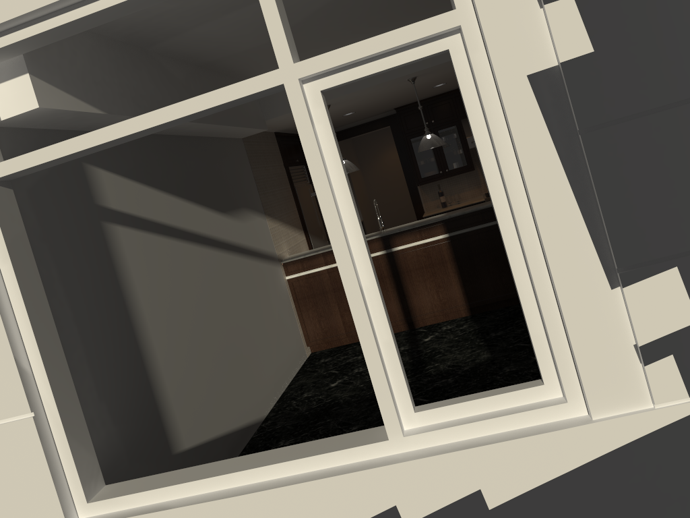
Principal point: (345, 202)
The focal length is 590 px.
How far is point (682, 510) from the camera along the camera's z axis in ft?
7.37

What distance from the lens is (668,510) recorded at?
2.25 m

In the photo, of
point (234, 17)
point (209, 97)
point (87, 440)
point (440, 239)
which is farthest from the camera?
point (440, 239)

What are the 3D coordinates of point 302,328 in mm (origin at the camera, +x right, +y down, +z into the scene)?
(-472, 1390, 6565)

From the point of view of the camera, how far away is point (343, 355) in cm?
621

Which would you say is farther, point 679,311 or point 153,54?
point 153,54

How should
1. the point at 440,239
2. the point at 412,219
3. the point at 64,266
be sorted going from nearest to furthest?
the point at 64,266, the point at 440,239, the point at 412,219

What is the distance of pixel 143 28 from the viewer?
3702 mm

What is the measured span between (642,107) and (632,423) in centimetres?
118

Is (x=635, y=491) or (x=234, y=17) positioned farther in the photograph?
(x=234, y=17)

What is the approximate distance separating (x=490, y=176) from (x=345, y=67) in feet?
2.42

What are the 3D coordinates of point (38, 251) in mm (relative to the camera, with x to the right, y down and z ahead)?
(-1556, 246, 3022)

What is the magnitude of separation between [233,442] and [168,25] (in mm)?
2984

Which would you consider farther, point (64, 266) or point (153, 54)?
point (153, 54)

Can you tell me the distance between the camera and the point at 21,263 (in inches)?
108

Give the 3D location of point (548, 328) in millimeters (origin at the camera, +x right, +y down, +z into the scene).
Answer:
(801, 495, 2338)

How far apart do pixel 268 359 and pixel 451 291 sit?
2.04m

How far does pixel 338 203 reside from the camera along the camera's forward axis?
2496 millimetres

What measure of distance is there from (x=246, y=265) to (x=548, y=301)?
3.68 metres

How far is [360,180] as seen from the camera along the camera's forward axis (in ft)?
41.5

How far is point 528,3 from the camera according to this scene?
2206 millimetres

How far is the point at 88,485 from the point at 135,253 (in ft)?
4.84

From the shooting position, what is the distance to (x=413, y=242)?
6257mm
